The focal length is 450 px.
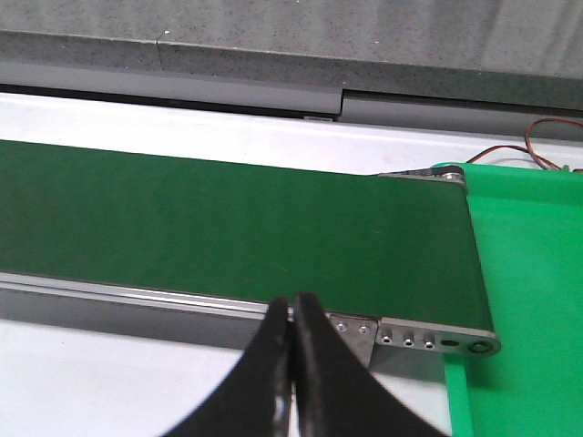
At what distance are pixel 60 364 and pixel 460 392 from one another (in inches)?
11.80

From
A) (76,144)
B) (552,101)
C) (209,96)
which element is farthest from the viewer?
(209,96)

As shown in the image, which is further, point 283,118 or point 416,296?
point 283,118

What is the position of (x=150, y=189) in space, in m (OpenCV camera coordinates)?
(-0.120, -0.016, 0.392)

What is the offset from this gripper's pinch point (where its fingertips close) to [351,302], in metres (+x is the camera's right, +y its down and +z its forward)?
(0.041, 0.035, 0.199)

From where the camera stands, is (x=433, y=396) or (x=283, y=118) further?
(x=283, y=118)

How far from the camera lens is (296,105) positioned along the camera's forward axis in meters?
0.588

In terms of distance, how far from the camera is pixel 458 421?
30.1cm

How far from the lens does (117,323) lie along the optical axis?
364 millimetres

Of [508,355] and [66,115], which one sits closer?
[508,355]

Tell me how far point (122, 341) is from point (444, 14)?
558mm

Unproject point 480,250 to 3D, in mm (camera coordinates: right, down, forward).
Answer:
(186, 42, 437)

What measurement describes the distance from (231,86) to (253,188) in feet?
0.756

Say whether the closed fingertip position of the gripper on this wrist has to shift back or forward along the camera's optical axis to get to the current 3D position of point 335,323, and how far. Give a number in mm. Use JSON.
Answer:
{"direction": "forward", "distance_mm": 197}

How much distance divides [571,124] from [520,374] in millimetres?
352

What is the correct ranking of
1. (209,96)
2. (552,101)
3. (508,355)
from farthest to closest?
(209,96) → (552,101) → (508,355)

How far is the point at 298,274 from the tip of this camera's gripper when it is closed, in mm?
216

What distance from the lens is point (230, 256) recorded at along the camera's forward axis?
0.343m

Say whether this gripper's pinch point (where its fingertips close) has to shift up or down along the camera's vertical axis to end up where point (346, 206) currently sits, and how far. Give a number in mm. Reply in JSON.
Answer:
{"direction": "up", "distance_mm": 33}

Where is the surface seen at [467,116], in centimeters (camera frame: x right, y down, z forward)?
(22.4, -11.5, 56.4)

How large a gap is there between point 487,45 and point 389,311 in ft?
1.286

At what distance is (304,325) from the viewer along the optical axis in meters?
0.094

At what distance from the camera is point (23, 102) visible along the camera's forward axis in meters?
0.611

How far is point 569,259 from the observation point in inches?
16.93

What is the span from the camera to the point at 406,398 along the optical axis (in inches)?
13.34

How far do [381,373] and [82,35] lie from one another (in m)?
0.501

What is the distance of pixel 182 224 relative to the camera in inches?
14.37
